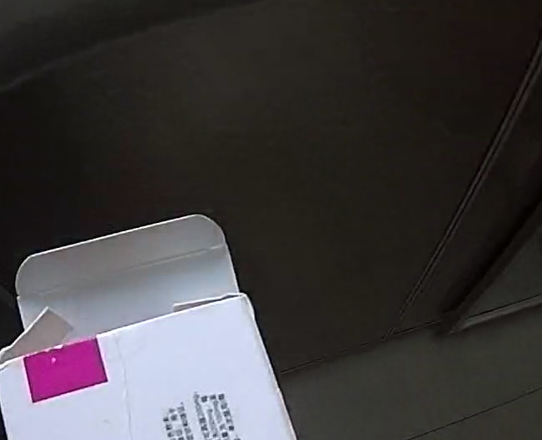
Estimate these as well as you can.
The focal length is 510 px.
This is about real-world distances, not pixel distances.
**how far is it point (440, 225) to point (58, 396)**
about 42.6 centimetres

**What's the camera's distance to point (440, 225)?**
about 46.4 centimetres

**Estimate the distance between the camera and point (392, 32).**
about 24.2 centimetres

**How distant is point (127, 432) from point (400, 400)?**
about 73.0 centimetres

